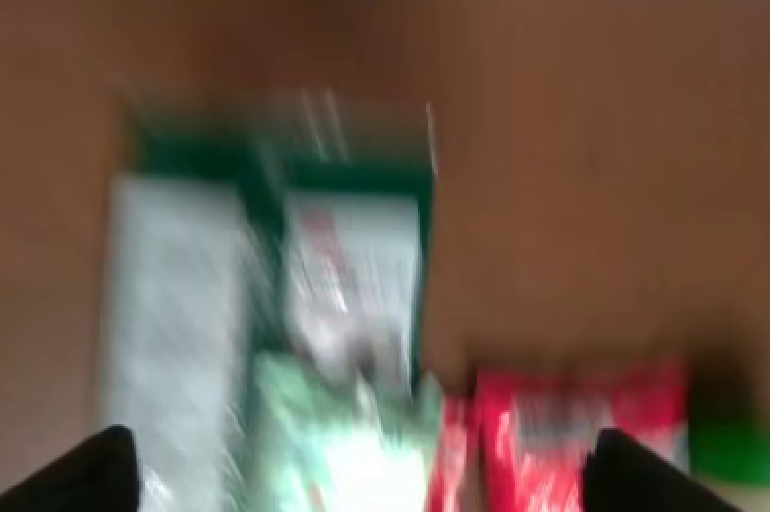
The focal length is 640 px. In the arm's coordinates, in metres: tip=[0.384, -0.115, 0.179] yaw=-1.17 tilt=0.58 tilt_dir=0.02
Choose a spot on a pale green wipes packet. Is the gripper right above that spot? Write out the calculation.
Pale green wipes packet: pixel (340, 463)
Where the gripper would land: (251, 347)
Offset right in the picture ≈ 0.034 m
Offset up in the picture ≈ -0.044 m
Picture right, in the arm's axes = (cos(yaw), sin(yaw)) = (cos(-1.17), sin(-1.17)) = (0.390, -0.921)
Picture up, in the arm's axes = (-sin(yaw), cos(yaw)) = (0.921, 0.390)
Move = offset right × picture right + offset up × picture up = 0.034 × (0.390, -0.921) + (-0.044) × (0.921, 0.390) = (-0.027, -0.048) m
New position = tip + move = (0.384, -0.115) + (-0.027, -0.048) = (0.357, -0.163) m
Length of the move = √((-0.027)² + (-0.048)²) = 0.055 m
Lined up (within 0.02 m)? 0.055 ≥ 0.02, so no
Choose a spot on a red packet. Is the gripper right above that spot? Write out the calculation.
Red packet: pixel (545, 412)
Where the gripper would land: (251, 347)
Offset right in the picture ≈ 0.124 m
Offset up in the picture ≈ -0.028 m
Picture right, in the arm's axes = (cos(yaw), sin(yaw)) = (cos(-1.17), sin(-1.17)) = (0.390, -0.921)
Picture up, in the arm's axes = (-sin(yaw), cos(yaw)) = (0.921, 0.390)
Move = offset right × picture right + offset up × picture up = 0.124 × (0.390, -0.921) + (-0.028) × (0.921, 0.390) = (0.023, -0.125) m
New position = tip + move = (0.384, -0.115) + (0.023, -0.125) = (0.407, -0.240) m
Length of the move = √(0.023² + (-0.125)²) = 0.127 m
Lined up (within 0.02 m)? 0.127 ≥ 0.02, so no
